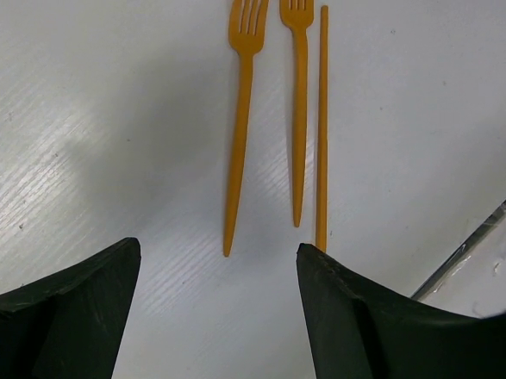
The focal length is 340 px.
Putting the fork located at (248, 15) and the thin orange plastic utensil located at (325, 26) in a lunchbox without changing their sideways order in the image, on which side does the thin orange plastic utensil located at (325, 26) end up: left or right?
right
From the camera's point of view, which way should the gripper move to get away from the thin orange plastic utensil located at (325, 26), right or left?
left
